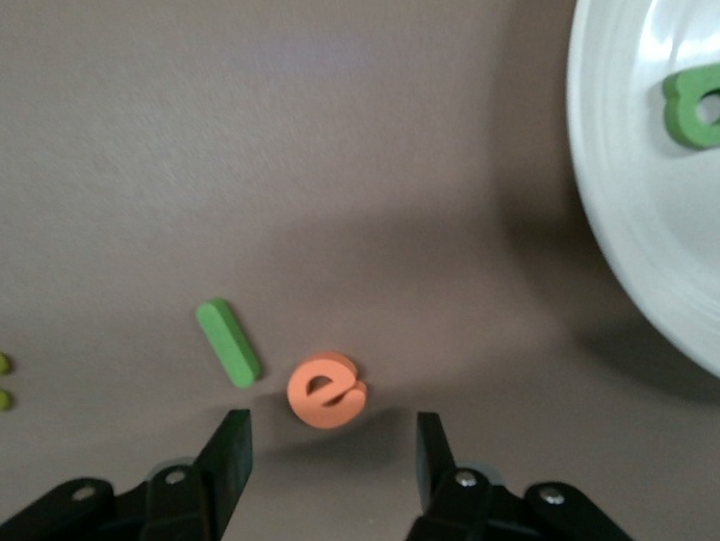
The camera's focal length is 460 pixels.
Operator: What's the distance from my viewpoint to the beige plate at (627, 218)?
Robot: ~14.3cm
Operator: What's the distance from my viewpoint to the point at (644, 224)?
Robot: ~14.5cm
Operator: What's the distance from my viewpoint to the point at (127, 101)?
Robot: ~15.4cm
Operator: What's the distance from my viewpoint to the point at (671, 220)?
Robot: ~14.6cm
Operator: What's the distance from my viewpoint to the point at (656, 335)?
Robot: ~15.8cm
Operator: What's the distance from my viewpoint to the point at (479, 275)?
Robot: ~15.8cm
